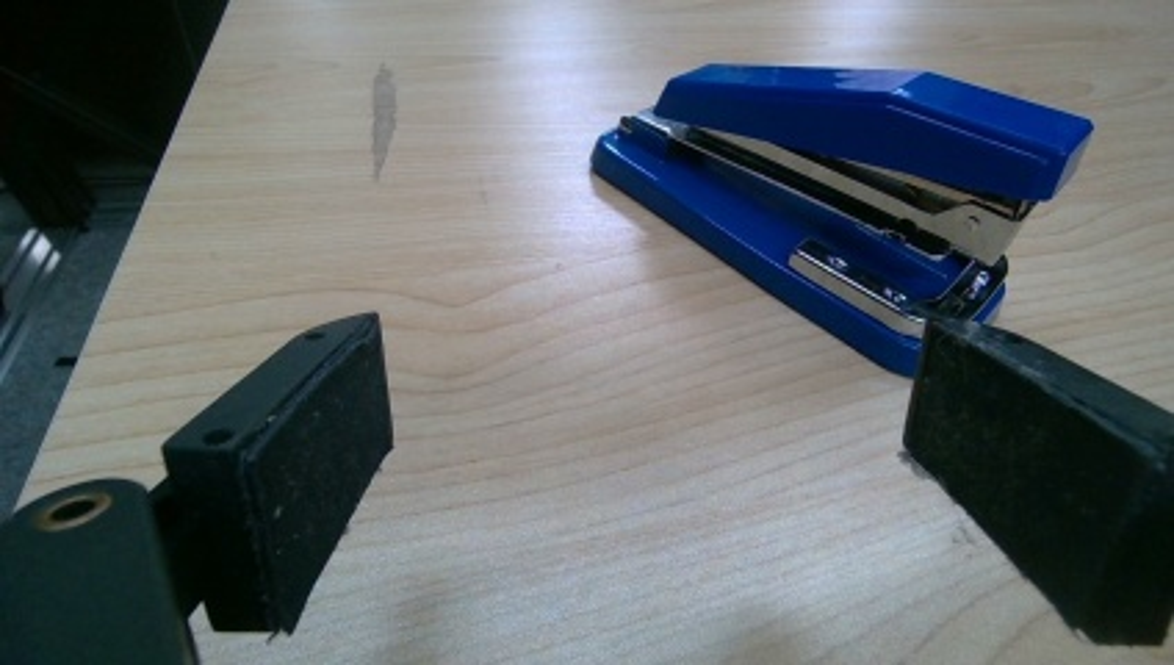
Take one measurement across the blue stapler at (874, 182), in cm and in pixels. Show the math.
True size ≈ 10.5 cm
Opposite edges: (678, 75), (1004, 253)
Apparent size = √((1004 − 678)² + (253 − 75)²) = 371 px
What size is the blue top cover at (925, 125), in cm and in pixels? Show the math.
True size ≈ 10.4 cm
Opposite edges: (697, 72), (1075, 161)
Apparent size = √((1075 − 697)² + (161 − 72)²) = 388 px
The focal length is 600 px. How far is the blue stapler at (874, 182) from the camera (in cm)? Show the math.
Distance = focal length × true size ÷ apparent size = 600 × 10.5 ÷ 371 = 17.0 cm
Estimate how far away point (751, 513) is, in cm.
13.0
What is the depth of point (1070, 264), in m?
0.20
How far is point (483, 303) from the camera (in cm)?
16.7
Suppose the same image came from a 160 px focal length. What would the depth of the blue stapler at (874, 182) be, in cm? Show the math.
Distance = focal length × true size ÷ apparent size = 160 × 10.5 ÷ 371 = 4.5 cm
